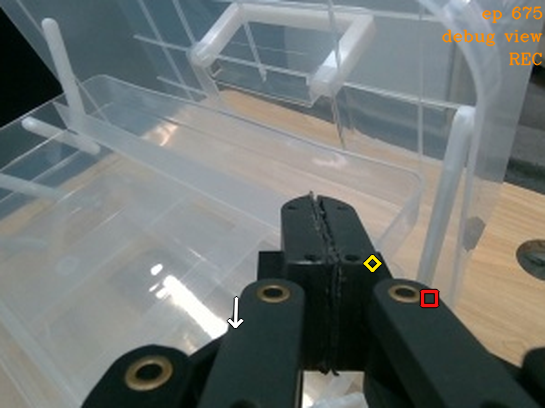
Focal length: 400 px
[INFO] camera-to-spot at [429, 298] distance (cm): 7.1
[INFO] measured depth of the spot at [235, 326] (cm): 6.5
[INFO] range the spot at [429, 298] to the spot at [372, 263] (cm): 1.4
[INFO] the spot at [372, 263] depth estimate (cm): 8.2
